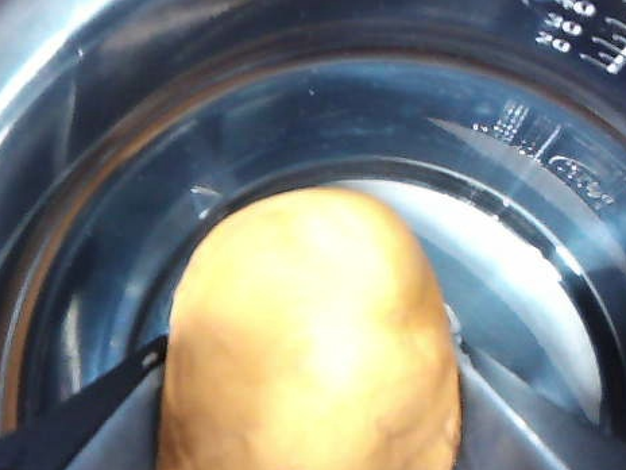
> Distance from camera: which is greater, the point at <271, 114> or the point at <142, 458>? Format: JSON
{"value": "point at <271, 114>"}
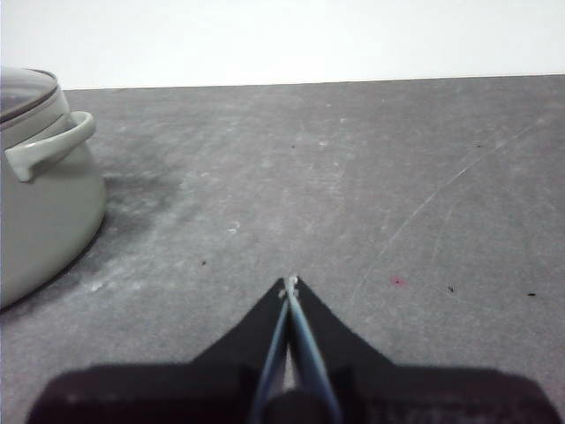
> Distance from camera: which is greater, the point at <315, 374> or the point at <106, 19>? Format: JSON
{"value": "point at <106, 19>"}
